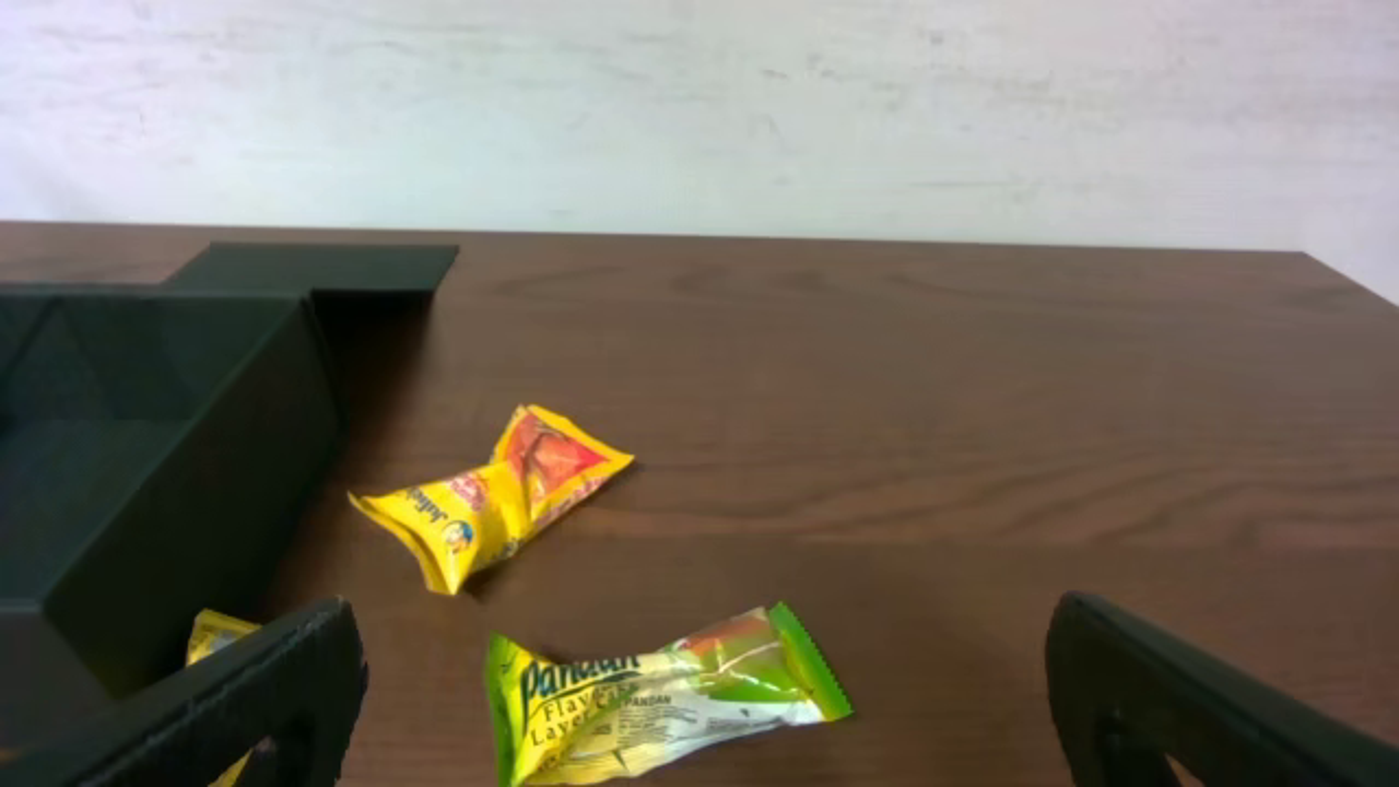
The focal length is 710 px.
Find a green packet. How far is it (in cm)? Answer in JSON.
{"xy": [604, 718], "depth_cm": 23.1}
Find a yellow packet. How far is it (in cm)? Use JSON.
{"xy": [464, 521], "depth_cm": 28.8}
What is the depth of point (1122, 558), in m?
0.322
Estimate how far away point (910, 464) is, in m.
0.371
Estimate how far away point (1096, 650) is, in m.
0.082
